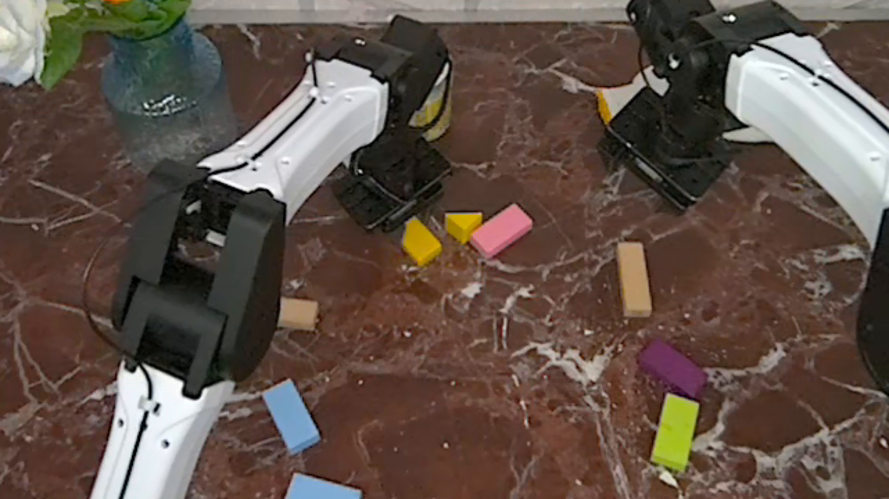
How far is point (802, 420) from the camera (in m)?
0.920
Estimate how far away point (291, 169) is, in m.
0.681
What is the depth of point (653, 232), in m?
1.048
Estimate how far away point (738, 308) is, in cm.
99.0
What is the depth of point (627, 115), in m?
0.902
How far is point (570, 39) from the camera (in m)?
1.222
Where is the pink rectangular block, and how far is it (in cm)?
(501, 232), 103.4 cm
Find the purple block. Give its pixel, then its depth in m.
(678, 368), 0.948 m
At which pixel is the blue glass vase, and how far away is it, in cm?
(175, 74), 101.2 cm
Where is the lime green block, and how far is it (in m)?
(673, 444), 0.894 m
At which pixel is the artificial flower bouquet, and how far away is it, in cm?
(9, 27), 76.0 cm
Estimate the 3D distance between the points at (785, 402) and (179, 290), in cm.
57.8
